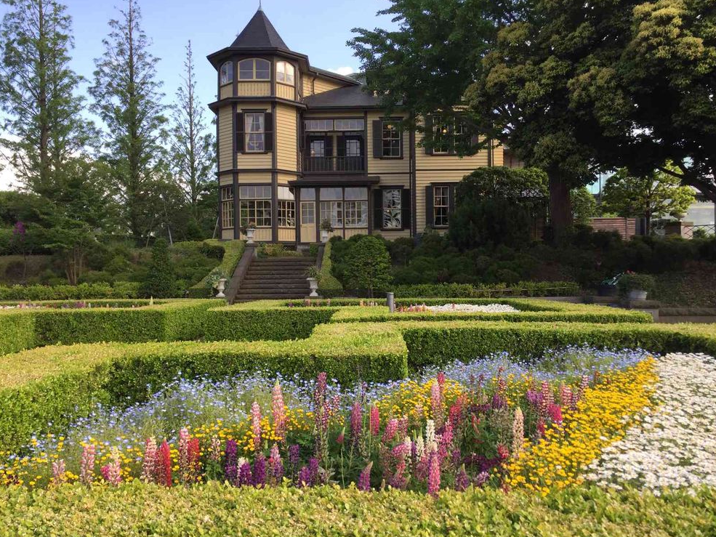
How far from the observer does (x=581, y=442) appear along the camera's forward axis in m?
3.87

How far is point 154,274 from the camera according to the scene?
1694 cm

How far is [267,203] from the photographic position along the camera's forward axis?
2499 centimetres

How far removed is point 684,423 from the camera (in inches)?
173

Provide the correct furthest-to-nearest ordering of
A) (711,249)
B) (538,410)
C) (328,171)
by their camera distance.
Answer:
(328,171) > (711,249) > (538,410)

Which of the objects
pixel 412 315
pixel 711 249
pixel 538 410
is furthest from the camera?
pixel 711 249

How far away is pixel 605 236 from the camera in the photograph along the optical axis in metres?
18.6

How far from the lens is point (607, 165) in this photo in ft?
53.5

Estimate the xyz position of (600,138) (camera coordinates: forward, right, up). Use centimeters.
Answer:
(1551, 735, 394)

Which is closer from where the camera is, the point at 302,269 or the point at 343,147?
the point at 302,269

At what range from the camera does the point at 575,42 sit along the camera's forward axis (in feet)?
47.9

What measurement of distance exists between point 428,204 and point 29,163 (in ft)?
70.0

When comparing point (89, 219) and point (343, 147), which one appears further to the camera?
point (343, 147)

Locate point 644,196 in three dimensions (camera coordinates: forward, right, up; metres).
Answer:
(28.19, 15.77, 3.96)

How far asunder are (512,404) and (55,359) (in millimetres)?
5012

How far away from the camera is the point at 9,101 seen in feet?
87.3

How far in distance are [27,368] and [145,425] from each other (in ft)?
5.69

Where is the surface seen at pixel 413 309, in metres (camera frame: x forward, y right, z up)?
(10.67, 1.17, -0.86)

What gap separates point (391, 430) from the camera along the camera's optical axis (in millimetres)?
3618

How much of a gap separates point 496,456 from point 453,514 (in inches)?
62.1

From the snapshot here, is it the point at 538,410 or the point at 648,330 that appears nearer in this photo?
the point at 538,410

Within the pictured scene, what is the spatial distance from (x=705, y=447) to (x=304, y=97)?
26.2 m

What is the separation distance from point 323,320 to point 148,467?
6772 mm
